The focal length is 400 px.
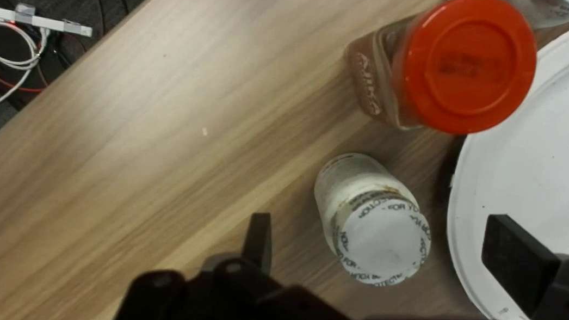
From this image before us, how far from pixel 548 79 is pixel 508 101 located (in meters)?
0.109

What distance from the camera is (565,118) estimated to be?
0.233 metres

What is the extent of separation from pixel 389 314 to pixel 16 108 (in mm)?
1399

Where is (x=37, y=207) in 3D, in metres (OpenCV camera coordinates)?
(-0.149, 0.029, 0.247)

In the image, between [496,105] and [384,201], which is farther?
[384,201]

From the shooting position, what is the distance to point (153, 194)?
0.245 meters

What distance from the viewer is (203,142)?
0.239 metres

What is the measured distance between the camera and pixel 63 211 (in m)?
0.248

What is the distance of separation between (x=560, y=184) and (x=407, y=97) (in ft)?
0.590

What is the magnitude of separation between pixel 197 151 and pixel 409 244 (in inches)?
5.33

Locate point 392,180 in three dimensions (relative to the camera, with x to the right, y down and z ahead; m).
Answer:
(0.050, 0.010, 0.182)

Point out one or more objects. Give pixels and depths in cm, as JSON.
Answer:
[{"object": "white bottle", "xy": [378, 230], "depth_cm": 16.0}]

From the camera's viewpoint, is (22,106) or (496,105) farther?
(22,106)

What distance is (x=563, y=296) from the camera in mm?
91

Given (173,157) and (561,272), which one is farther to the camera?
(173,157)

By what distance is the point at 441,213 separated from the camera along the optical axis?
0.248 metres

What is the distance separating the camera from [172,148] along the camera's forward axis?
239 mm

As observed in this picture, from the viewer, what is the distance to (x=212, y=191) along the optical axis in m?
0.245
